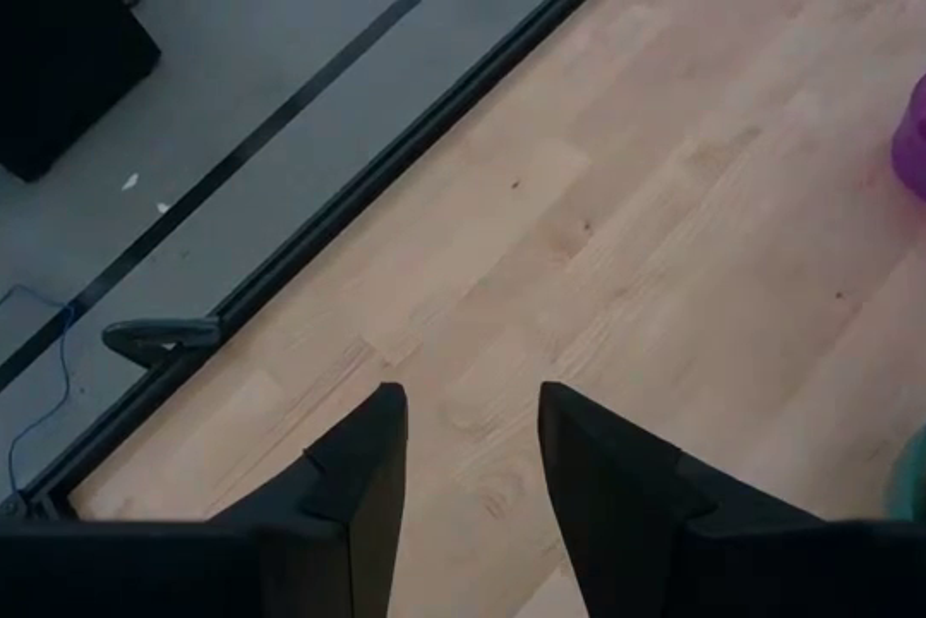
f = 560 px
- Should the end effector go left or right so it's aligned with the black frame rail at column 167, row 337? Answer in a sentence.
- For the black frame rail at column 167, row 337, it's left.
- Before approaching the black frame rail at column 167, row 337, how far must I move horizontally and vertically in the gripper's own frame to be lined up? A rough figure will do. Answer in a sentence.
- The gripper should go 22 cm left and 11 cm down.
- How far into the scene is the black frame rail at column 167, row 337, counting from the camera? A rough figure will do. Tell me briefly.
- Approximately 44 cm.
